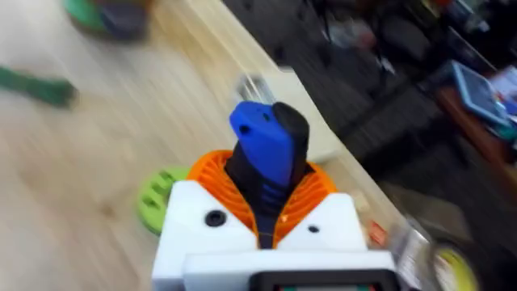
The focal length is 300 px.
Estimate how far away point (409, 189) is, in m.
1.975
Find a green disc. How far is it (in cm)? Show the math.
Location: (155, 190)
Opposite edges: (144, 224), (170, 168)
Size in pixels = √((170 − 144)² + (224 − 168)²) = 62 px
True size ≈ 7.1 cm
Depth = focal length × true size ÷ size in pixels = 300 × 7.1 ÷ 62 = 34.4 cm
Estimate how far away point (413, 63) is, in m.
2.101
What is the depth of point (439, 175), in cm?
222.5
